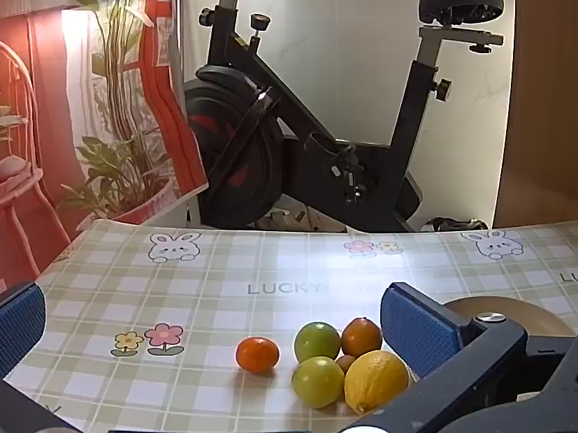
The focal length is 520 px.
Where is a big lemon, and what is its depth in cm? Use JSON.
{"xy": [378, 377], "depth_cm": 39.6}
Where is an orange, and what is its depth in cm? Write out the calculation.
Pixel: (257, 355)
Opposite edges: (235, 355), (279, 355)
Apparent span = 279 - 235 = 44 px
Physical span ≈ 4.2 cm
Depth = focal length * physical span / apparent span = 520 * 4.2 / 44 = 49.6 cm
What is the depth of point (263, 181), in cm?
150.7
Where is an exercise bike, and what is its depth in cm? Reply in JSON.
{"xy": [261, 144], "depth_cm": 146.6}
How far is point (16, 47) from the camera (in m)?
1.002
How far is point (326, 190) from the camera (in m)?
1.415
